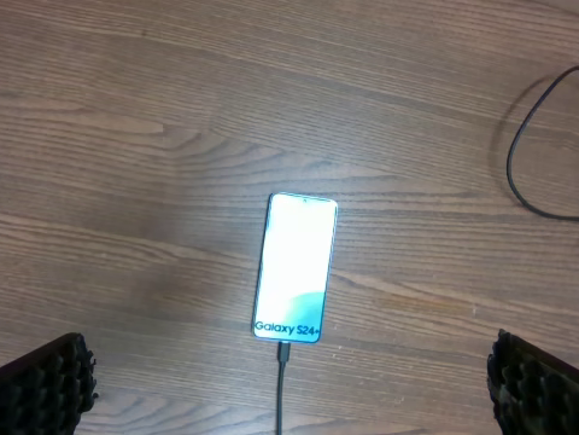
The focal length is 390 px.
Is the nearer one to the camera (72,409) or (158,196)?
(72,409)

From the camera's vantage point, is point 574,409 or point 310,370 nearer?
point 574,409

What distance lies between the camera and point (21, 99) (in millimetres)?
388

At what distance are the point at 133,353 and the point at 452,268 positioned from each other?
0.371m

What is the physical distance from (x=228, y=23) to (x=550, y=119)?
41.2cm

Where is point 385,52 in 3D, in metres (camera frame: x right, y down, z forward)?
(0.112, -0.193, 0.461)

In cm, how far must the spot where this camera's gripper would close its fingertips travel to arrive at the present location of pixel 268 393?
36.6

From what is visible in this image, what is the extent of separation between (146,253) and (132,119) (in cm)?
14.1

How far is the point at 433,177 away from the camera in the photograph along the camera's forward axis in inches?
18.39

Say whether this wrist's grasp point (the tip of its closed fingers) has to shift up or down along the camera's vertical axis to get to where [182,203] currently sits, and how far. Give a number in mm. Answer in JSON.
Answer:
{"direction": "up", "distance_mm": 49}

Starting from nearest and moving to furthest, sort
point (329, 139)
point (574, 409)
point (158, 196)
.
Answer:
point (574, 409) → point (158, 196) → point (329, 139)

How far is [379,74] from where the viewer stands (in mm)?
459

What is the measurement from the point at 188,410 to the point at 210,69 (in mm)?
365

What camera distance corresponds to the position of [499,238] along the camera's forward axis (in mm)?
481

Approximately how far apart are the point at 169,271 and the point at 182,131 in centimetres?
14.9

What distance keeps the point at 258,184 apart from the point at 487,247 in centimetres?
28.7

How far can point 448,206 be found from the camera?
1.540 ft

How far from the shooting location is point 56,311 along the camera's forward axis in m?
0.389

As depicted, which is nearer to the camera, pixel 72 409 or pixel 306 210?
pixel 72 409

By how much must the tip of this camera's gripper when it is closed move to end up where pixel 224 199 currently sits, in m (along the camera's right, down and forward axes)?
(-0.066, -0.053, 0.327)

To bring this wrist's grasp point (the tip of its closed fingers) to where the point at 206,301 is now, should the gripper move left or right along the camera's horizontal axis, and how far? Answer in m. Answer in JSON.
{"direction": "left", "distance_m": 0.085}

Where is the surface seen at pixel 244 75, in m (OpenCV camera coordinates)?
(-0.050, -0.156, 0.430)

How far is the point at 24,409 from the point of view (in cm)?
6.9

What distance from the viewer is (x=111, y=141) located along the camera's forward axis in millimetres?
403

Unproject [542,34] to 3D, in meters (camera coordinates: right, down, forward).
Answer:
(0.320, -0.232, 0.500)

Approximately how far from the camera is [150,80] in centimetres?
41.2

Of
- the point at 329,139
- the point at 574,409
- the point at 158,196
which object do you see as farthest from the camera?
the point at 329,139
